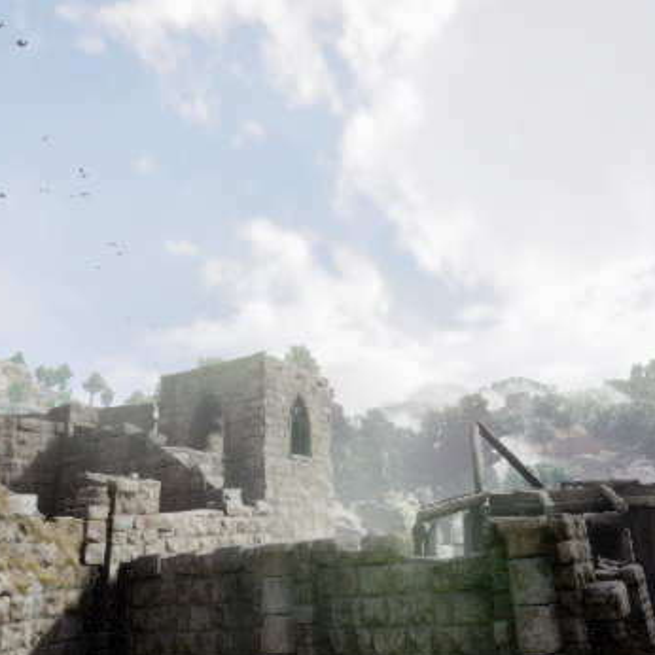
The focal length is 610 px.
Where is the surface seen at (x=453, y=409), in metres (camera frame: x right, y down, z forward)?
(14.60, 9.39, 68.54)

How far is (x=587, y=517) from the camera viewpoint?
19810 millimetres

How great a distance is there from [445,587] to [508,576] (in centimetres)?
124

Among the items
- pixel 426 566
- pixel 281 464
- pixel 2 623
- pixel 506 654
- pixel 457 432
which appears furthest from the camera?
pixel 457 432

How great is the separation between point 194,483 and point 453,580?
480 inches

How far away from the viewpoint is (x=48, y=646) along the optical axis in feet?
42.1

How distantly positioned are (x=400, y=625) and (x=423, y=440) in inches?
2373

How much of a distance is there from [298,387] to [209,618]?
702 inches

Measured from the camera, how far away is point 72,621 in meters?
13.3

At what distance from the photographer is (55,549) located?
13.4 metres

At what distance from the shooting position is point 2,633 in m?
12.2

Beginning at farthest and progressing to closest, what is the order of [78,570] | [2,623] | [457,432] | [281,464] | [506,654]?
[457,432] → [281,464] → [78,570] → [2,623] → [506,654]

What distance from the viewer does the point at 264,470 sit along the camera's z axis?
85.6 ft

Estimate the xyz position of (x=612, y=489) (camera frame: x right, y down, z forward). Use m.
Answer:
(10.62, 6.00, 21.95)

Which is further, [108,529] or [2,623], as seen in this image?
[108,529]

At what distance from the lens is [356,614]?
10.6 m

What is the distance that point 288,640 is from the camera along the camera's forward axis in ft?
35.4

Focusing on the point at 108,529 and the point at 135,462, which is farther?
the point at 135,462

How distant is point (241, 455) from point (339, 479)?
4396 cm

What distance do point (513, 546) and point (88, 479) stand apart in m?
10.4

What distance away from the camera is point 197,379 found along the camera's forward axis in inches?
1155

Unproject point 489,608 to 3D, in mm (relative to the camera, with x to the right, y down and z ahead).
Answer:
(2536, 4335, 9371)

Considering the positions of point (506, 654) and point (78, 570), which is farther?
point (78, 570)
